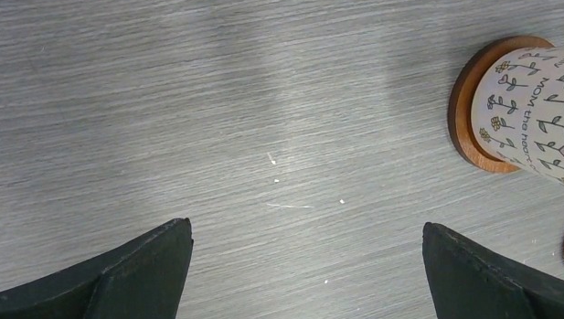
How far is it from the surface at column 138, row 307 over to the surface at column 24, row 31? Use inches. 8.2 in.
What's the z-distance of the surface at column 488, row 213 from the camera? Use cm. 34.2 cm.
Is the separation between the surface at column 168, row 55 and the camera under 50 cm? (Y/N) Y.
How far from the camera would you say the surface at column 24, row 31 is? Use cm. 24.3 cm.
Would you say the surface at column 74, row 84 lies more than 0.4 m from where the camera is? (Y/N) N.
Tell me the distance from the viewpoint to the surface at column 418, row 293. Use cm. 35.2 cm.
